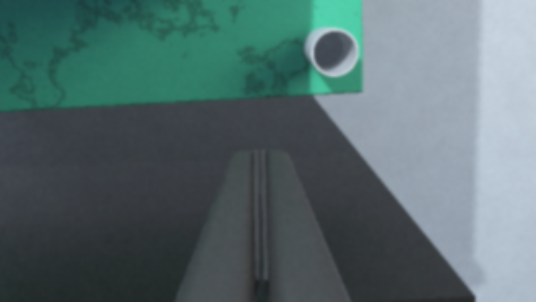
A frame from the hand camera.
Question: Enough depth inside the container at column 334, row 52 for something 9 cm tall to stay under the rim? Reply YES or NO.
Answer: NO

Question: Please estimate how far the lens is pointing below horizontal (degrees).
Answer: 75

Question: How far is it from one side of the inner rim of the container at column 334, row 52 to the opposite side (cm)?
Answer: 3

